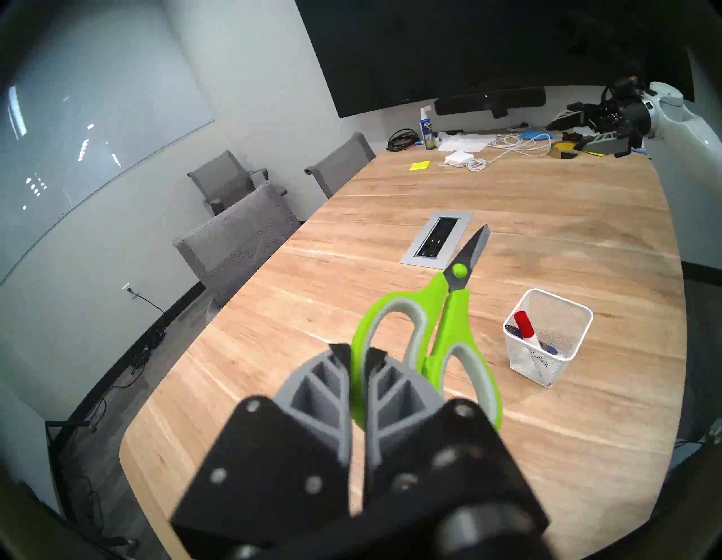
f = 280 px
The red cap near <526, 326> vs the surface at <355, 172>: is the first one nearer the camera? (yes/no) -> Yes.
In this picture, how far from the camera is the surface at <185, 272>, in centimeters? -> 226.3 centimeters.
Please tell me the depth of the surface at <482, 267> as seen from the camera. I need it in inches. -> 23.7 inches.
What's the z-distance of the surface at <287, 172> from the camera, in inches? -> 88.4 inches.
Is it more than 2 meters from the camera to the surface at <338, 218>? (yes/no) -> No.
